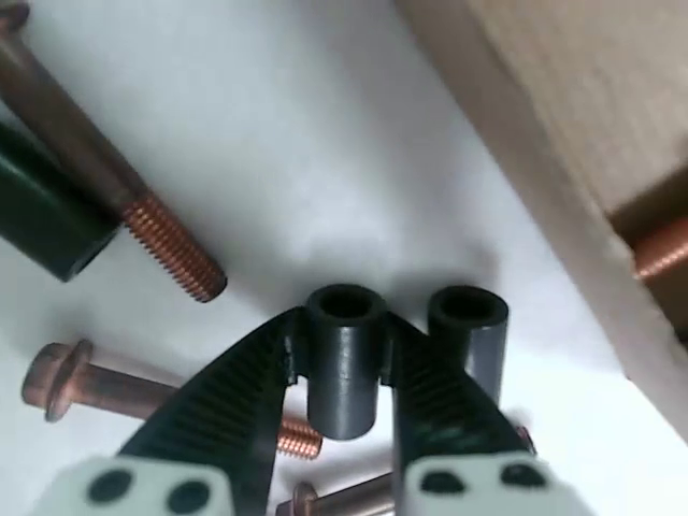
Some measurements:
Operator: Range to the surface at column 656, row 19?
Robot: Roughly 8.7 cm from the viewpoint.
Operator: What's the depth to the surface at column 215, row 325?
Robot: Around 11.9 cm.
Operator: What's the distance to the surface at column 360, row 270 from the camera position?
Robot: About 11.0 cm.
